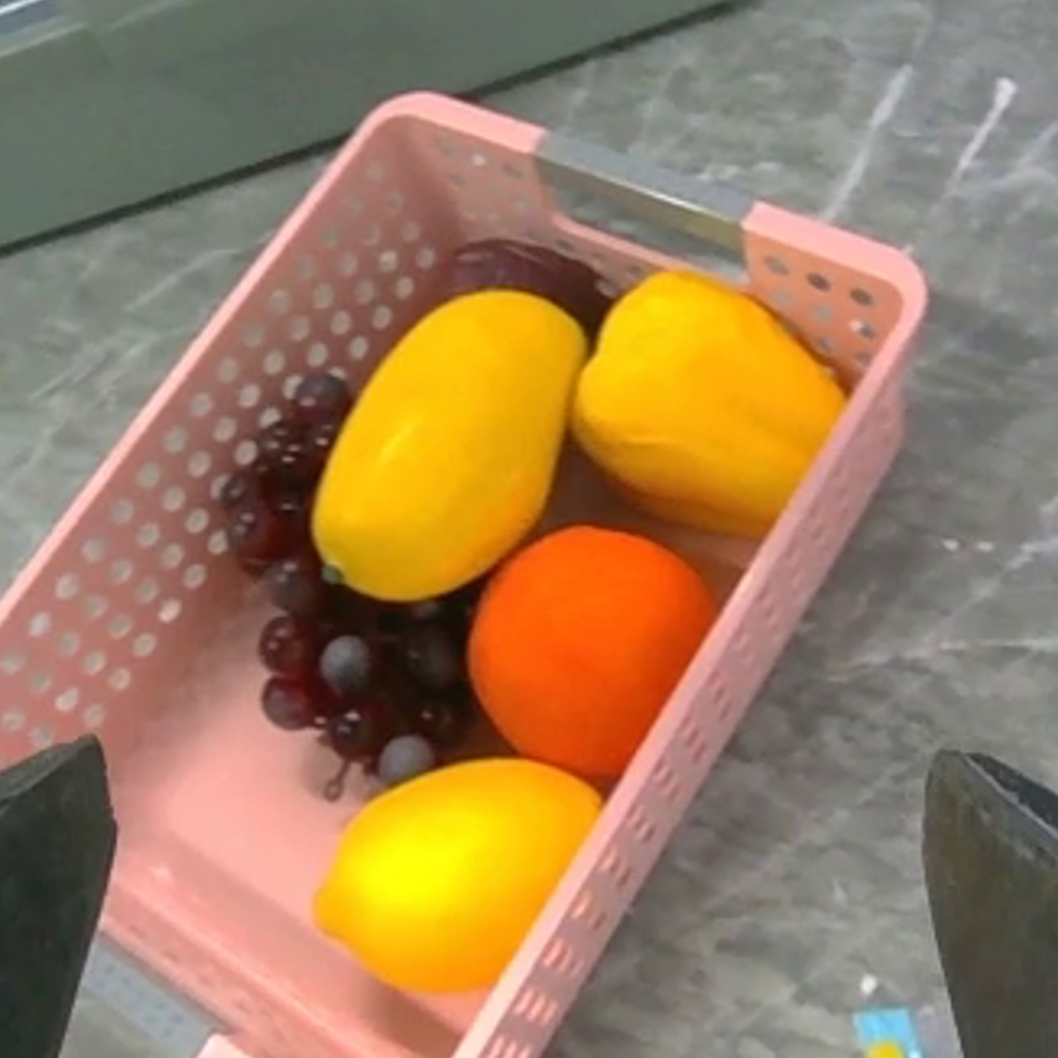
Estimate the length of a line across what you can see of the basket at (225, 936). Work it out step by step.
True span ≈ 29.5 cm
Edge pixels: (134, 1020), (733, 196)
Span in the image = √((733 - 134)² + (1020 - 196)²) = 1019 px
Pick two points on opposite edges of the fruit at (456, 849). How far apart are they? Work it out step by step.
True span ≈ 7.1 cm
Edge pixels: (380, 979), (508, 761)
Span in the image = √((508 - 380)² + (979 - 761)²) = 253 px
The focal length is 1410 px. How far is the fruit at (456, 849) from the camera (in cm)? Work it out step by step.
Distance from the camera = focal length × true span / span in the image = 1410 × 7.1 / 253 = 39.6 cm
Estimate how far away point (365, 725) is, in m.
0.44
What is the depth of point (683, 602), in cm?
41.2
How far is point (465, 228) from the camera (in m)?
0.53
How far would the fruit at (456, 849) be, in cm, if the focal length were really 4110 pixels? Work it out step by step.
Distance from the camera = focal length × true span / span in the image = 4110 × 7.1 / 253 = 115.3 cm
